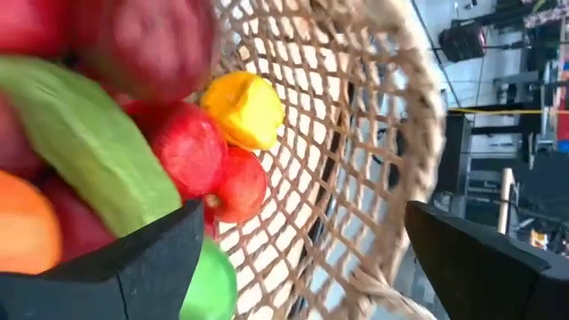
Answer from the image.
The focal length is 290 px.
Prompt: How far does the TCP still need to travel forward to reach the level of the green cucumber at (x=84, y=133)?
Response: Approx. 4.7 centimeters.

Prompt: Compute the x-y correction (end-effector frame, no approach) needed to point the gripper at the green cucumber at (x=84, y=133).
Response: Left: 11.3 centimeters; up: 1.7 centimeters.

